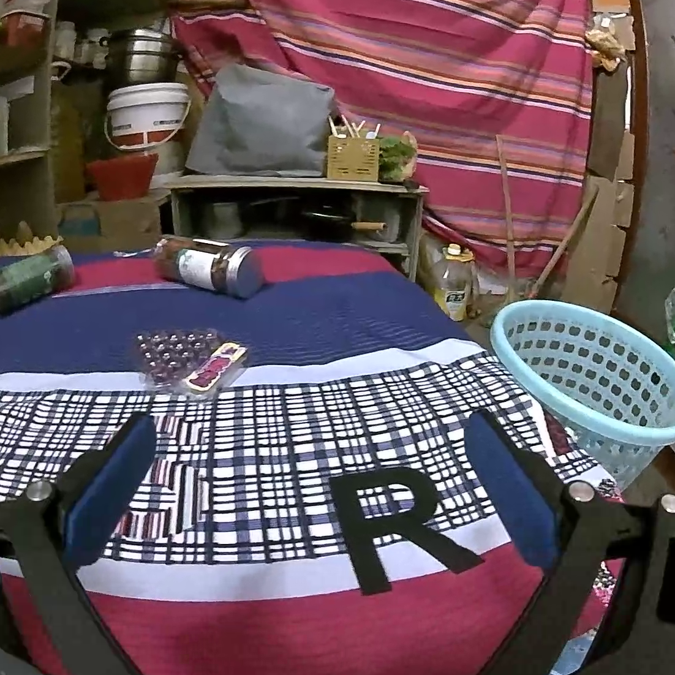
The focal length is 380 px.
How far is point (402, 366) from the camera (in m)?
0.303
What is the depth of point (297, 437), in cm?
22.8
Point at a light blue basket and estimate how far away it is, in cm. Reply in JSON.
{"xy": [625, 398], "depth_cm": 33.3}
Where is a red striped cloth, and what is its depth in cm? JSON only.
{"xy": [441, 19], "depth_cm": 109.5}
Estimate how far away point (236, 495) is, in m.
0.187
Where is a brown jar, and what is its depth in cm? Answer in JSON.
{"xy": [213, 266], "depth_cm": 41.1}
